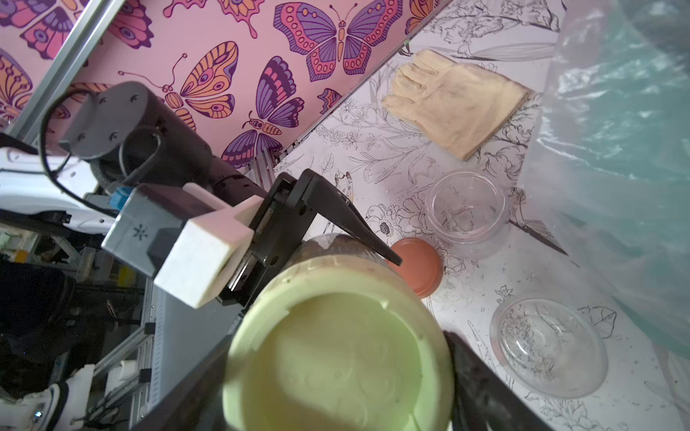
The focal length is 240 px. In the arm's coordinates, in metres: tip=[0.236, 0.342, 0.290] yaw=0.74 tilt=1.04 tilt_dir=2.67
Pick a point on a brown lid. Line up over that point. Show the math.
Brown lid: pixel (420, 270)
Where the gripper would land: (454, 347)
Error right in the image ≈ -0.024 m
Error up in the image ≈ 0.091 m
Image right, in the arm's axes = (cos(yaw), sin(yaw)) = (cos(0.74), sin(0.74)) = (0.738, 0.674)
Image up, in the arm's axes = (-sin(yaw), cos(yaw)) = (-0.674, 0.738)
Move = error right · image right + error up · image up = -0.024 · (0.738, 0.674) + 0.091 · (-0.674, 0.738) = (-0.079, 0.051) m
New position = tip + move = (0.236, 0.342) + (-0.079, 0.051) = (0.157, 0.393) m
Distance to move = √((-0.079)² + 0.051²) = 0.094 m
Lined up before the move (within 0.02 m)? 0.094 ≥ 0.02, so no
